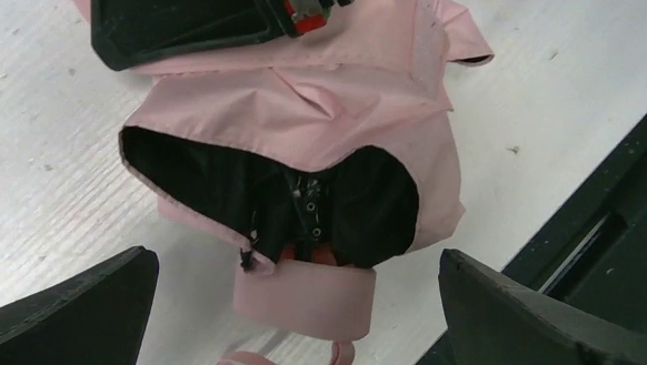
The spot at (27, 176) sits 18.6 centimeters from the camera.
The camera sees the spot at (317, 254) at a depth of 15.9 centimeters.
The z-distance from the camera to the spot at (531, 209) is 23.4 centimeters.
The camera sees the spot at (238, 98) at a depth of 13.9 centimeters.
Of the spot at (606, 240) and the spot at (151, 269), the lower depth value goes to the spot at (151, 269).
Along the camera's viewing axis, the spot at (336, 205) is 15.3 centimeters out.
